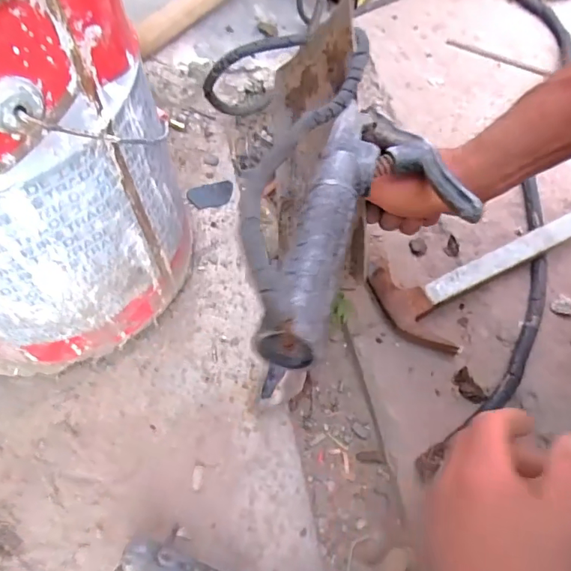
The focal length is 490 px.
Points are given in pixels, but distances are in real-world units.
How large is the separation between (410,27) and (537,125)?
0.531 metres

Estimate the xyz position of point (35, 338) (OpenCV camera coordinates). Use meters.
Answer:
(-0.223, 0.047, 0.432)

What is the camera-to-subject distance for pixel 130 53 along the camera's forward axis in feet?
1.123

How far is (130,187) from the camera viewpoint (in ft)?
1.234

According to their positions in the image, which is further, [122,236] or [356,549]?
[356,549]

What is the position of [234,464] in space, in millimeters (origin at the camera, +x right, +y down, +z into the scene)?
(-49, 173, 470)

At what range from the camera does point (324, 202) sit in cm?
31.7

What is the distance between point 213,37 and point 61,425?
0.540 metres

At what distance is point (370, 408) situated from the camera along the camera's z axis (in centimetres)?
51.5

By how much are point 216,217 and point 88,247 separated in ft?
0.791

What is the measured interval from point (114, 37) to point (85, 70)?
0.043 meters

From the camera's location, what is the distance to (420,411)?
0.492 metres

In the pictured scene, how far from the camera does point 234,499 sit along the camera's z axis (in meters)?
0.458

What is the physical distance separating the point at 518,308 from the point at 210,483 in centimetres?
37.6

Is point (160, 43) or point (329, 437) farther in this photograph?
point (160, 43)

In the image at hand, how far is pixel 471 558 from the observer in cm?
25.6

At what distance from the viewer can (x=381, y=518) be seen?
0.470 metres

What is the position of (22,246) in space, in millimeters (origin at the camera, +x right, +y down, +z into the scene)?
(-182, -27, 335)

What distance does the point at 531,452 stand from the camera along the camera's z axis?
0.324 metres

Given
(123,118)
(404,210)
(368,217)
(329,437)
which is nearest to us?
(123,118)

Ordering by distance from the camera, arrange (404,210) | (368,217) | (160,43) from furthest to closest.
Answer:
(160,43) > (368,217) > (404,210)

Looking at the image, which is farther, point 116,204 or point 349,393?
point 349,393

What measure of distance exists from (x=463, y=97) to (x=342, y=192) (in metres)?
0.467
